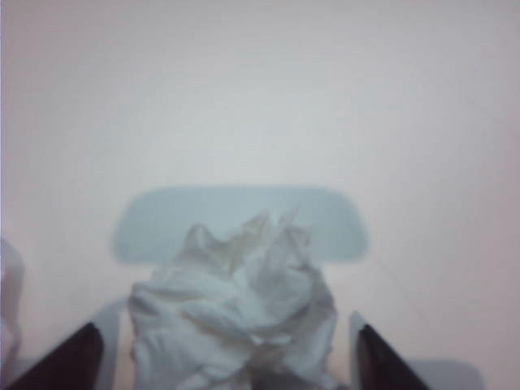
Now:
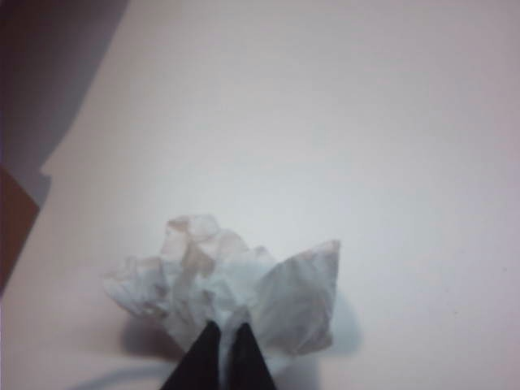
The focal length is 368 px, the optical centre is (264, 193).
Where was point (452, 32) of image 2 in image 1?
out of view
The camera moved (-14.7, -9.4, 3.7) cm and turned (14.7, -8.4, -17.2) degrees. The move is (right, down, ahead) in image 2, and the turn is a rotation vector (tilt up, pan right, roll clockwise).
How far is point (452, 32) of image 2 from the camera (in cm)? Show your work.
Same point in image 1: out of view, so can't triangulate
Depth by eye ≈ 22.1 cm
